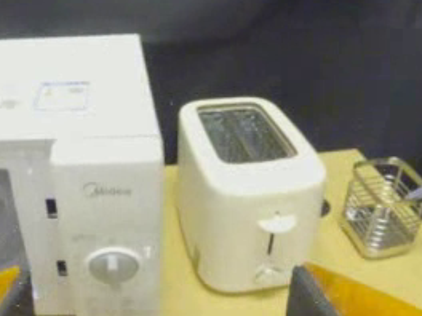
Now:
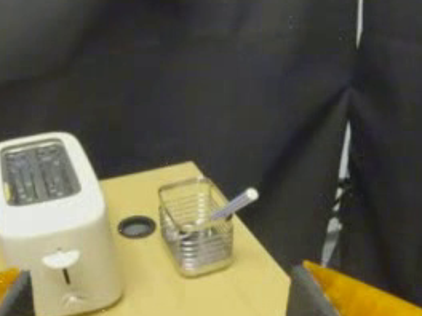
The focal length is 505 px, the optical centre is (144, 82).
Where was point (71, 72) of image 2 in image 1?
[247, 42]
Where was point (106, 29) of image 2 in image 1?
[287, 3]
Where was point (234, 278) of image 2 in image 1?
[412, 264]
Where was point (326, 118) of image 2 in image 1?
out of view
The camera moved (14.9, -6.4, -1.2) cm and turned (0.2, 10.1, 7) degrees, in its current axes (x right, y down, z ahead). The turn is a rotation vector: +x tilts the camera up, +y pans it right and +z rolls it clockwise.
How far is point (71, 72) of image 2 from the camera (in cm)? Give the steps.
Same point in image 1: (247, 42)
Lens distortion: too large to triangulate
Estimated depth: about 87.2 cm
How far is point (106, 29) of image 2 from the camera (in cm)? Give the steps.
Same point in image 1: (287, 3)
Lens distortion: too large to triangulate
Estimated depth: about 87.3 cm
